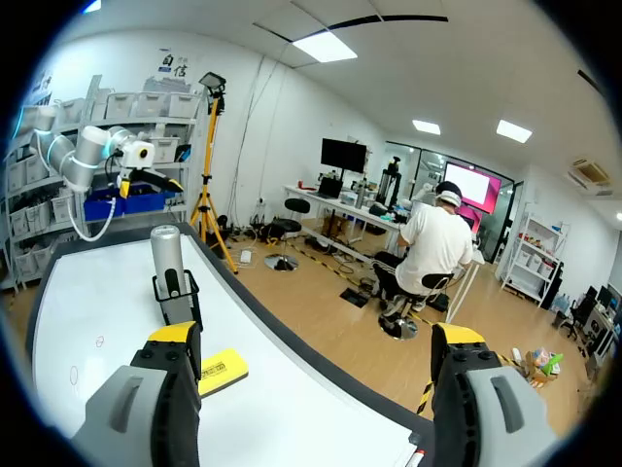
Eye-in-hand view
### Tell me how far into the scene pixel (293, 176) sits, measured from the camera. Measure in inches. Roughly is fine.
The depth is 131 inches.

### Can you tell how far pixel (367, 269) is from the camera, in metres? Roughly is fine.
Pixel (367, 269) sits about 2.51 metres away.

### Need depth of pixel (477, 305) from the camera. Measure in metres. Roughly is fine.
The depth is 1.99 metres.

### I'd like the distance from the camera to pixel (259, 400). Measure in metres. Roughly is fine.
The camera is 0.22 metres from pixel (259, 400).

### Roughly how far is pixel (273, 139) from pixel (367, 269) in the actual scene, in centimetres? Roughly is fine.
Just about 228 centimetres.

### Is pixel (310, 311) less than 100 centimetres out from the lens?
no

